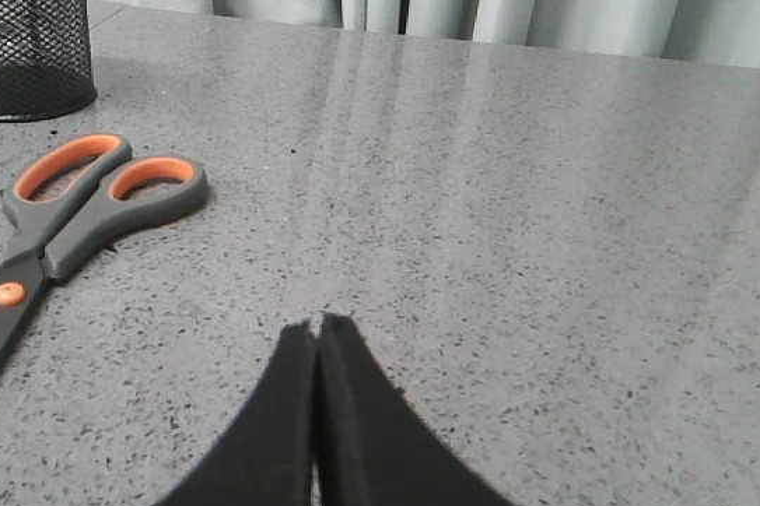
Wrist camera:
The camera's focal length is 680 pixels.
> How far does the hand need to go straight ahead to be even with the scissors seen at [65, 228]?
143 mm
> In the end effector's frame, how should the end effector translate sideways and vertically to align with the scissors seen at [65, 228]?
left 96 mm / down 36 mm
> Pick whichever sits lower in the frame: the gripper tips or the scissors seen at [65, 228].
the gripper tips
